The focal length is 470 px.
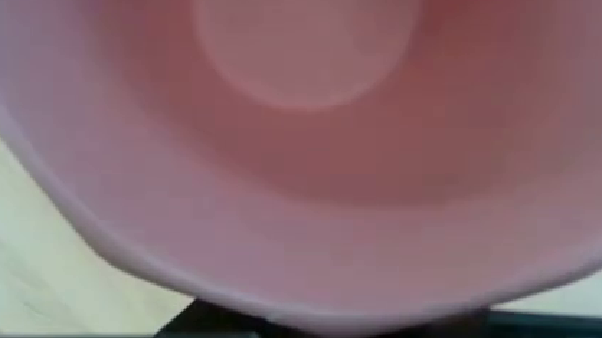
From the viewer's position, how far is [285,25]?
12.3cm

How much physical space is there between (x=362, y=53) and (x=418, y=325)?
0.275 ft

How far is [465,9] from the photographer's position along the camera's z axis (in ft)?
0.38

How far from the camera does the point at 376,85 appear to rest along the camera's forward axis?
12.8 cm

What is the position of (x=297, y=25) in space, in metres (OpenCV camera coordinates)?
(-0.001, -0.039, 0.123)

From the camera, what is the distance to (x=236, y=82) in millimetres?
127

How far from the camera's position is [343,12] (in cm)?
12.3

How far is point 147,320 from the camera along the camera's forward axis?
0.29 m

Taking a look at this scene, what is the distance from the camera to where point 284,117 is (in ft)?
0.43

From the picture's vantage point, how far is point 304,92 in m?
0.13

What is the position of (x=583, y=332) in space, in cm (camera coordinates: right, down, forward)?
(2.0, 1.2, 3.6)

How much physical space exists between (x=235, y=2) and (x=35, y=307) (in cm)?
28.0

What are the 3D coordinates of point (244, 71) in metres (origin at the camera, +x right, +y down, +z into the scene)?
(-0.016, -0.027, 0.127)

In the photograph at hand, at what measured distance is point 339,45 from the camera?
12.5 centimetres
